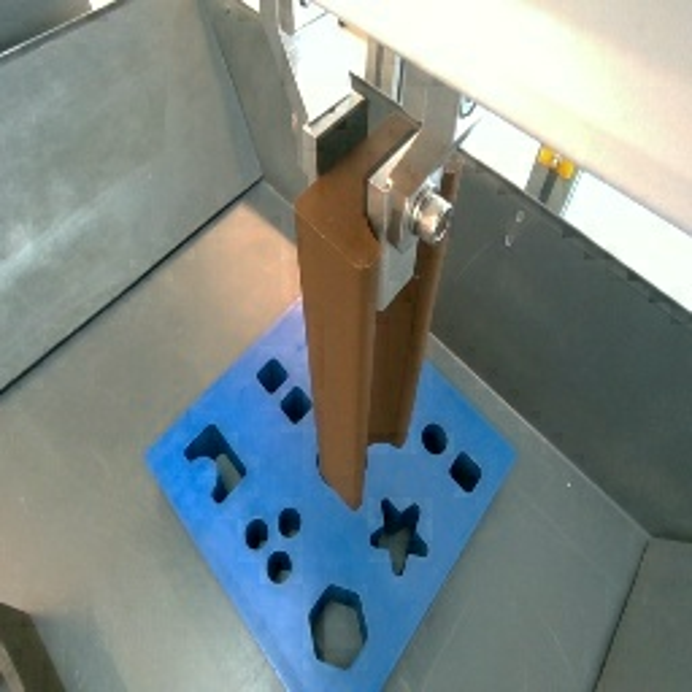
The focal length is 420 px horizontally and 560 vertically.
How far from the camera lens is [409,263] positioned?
5.12 inches

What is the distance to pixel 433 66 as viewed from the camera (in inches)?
3.15

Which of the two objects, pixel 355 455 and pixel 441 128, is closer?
pixel 441 128

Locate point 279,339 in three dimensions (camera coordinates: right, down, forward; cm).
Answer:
(-5.7, -0.5, 41.1)

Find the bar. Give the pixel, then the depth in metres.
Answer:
[360,352], 0.140 metres

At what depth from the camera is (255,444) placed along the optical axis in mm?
365

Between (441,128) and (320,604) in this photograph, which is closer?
(441,128)

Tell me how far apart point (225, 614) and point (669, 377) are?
1.272ft

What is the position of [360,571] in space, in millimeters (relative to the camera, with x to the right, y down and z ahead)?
(17, 130, 323)

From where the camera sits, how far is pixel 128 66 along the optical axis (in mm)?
488

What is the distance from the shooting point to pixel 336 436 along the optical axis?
0.190 metres

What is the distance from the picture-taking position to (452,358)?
47.0 centimetres

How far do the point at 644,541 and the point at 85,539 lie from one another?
512 mm

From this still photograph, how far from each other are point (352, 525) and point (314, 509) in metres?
0.032

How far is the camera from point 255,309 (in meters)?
0.489

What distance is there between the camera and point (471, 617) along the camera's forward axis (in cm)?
35.7

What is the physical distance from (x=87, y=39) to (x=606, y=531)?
0.661 meters

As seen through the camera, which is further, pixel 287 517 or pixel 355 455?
pixel 287 517
